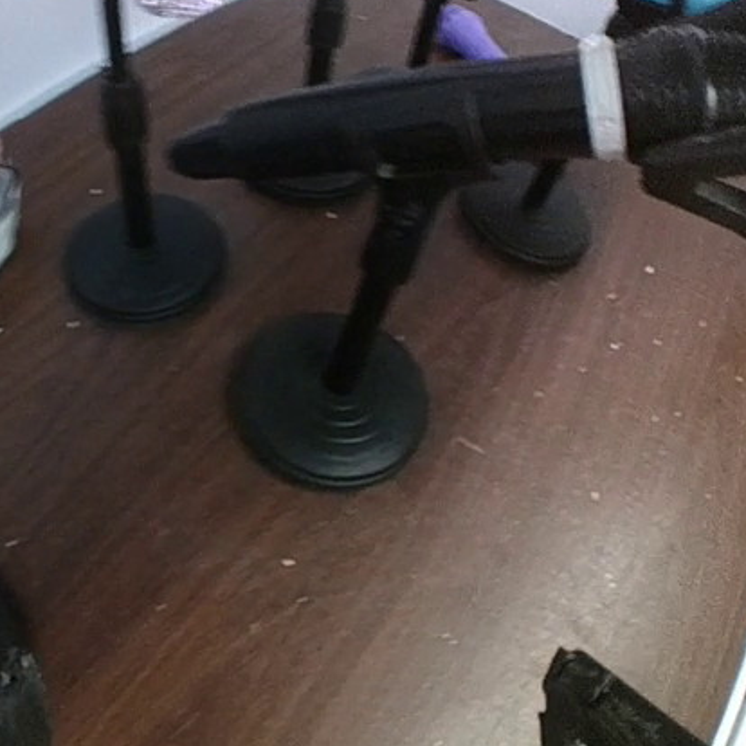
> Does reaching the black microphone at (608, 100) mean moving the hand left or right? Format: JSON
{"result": "right"}
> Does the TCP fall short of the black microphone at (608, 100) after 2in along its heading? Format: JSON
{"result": true}
